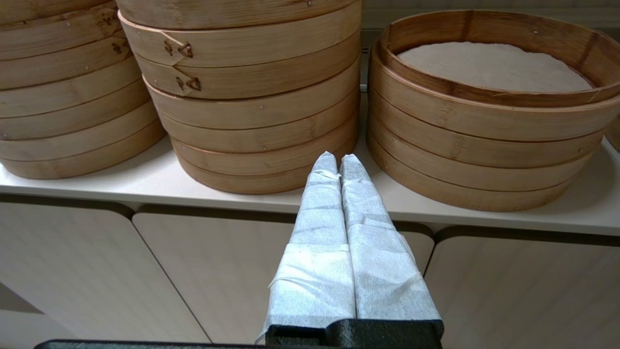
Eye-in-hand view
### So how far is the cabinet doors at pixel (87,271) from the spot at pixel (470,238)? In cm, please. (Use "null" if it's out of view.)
Approximately 69.3 cm.

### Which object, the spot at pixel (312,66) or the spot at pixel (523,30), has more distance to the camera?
The spot at pixel (523,30).

